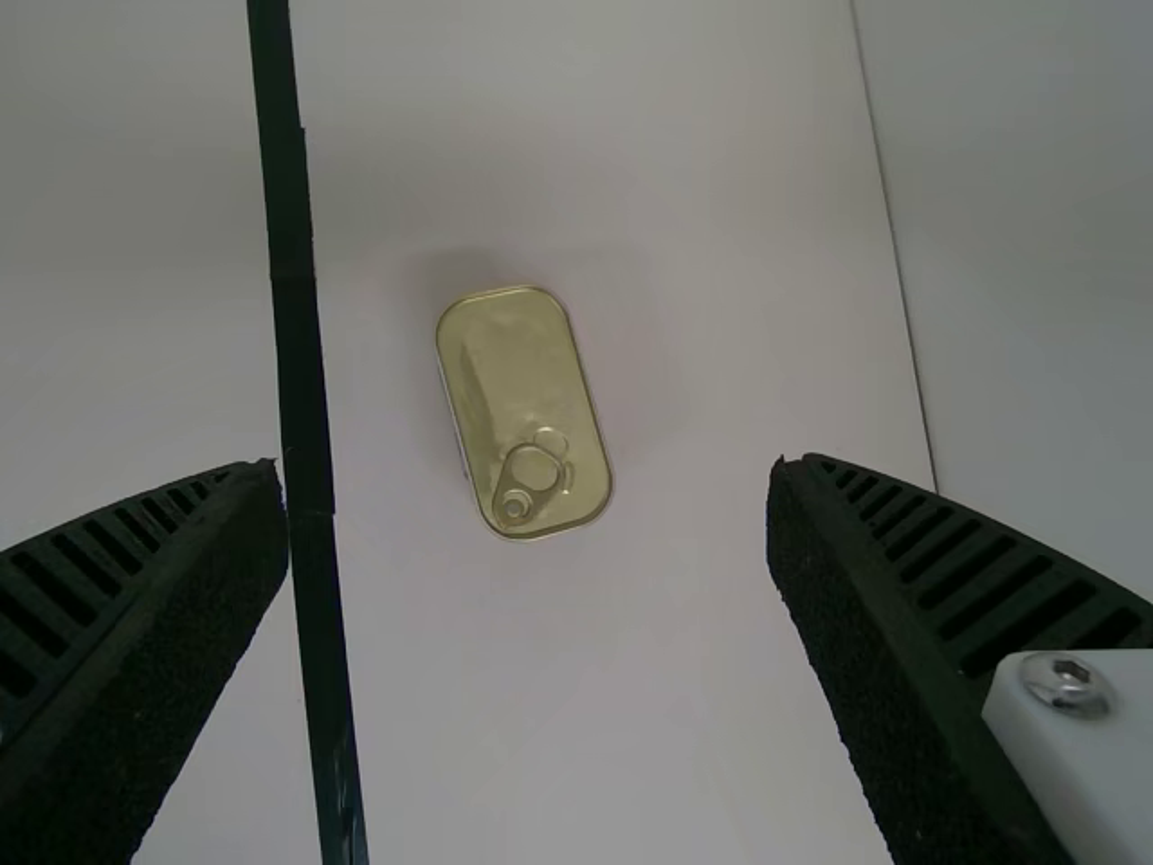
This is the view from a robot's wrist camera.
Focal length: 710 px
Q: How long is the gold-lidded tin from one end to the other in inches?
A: 3.9
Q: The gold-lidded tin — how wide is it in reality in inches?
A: 2.1
